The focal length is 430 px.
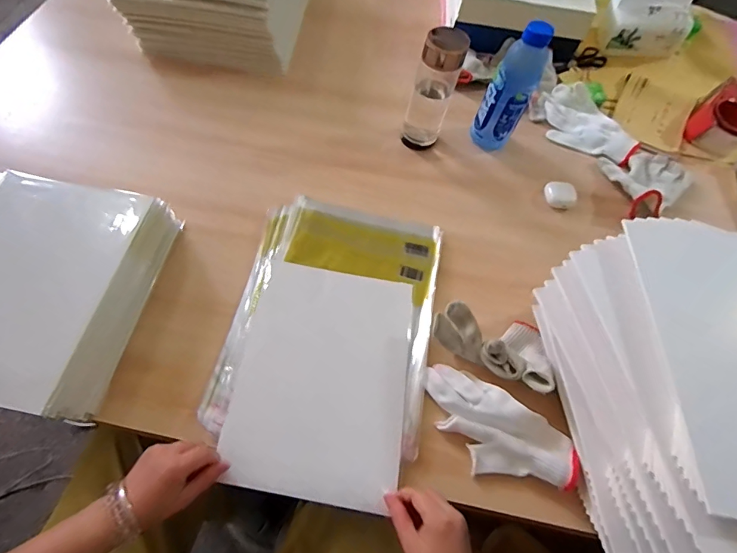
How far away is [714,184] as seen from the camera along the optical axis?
797 millimetres

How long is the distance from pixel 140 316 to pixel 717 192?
0.944 m

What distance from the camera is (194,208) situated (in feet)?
2.121

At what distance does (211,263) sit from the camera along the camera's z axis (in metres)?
0.603

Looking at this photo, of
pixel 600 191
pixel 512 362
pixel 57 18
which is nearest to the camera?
pixel 512 362

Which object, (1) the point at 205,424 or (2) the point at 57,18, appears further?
(2) the point at 57,18

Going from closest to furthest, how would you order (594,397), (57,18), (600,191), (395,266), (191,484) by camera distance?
(191,484) < (594,397) < (395,266) < (600,191) < (57,18)

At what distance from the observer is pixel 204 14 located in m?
0.743

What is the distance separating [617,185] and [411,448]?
581 mm

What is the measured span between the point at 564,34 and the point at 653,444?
0.817 meters

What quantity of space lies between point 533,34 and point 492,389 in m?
0.508

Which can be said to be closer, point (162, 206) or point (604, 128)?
point (162, 206)

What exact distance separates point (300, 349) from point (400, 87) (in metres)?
0.589

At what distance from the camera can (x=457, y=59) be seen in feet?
2.091

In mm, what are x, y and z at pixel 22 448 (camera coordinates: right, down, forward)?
(-923, 458, 1045)

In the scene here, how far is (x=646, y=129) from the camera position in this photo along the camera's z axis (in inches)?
34.22

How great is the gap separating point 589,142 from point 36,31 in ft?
3.686

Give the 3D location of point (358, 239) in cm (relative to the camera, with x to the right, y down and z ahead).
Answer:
(-1.8, -5.6, 64.9)

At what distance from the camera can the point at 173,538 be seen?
574 millimetres

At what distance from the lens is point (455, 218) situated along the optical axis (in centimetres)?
72.8

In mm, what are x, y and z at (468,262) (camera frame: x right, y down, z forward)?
(150, -22, 676)

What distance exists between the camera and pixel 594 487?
1.568ft

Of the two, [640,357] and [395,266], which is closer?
[640,357]
